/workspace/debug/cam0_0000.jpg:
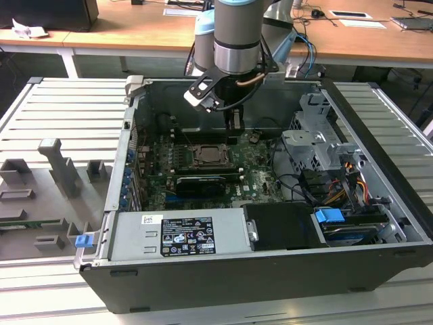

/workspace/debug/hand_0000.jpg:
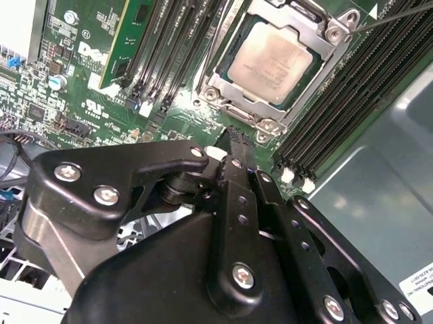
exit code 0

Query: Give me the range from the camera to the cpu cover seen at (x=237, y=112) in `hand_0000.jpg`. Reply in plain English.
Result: Around 19 centimeters.
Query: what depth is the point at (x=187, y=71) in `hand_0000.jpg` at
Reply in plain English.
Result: The camera is 18 centimeters from the point at (x=187, y=71) in `hand_0000.jpg`.
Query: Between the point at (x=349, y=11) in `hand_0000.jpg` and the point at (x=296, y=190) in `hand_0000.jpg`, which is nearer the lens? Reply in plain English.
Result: The point at (x=349, y=11) in `hand_0000.jpg` sits closer.
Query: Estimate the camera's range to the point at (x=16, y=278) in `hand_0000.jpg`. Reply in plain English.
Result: It's roughly 20 centimeters from the lens.
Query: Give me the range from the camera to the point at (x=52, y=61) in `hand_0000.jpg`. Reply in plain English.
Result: Depth: 17 centimeters.
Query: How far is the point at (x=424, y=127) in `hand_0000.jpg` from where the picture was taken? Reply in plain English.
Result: Looks like 16 centimeters.
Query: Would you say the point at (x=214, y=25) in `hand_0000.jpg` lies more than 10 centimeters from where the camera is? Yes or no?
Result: yes
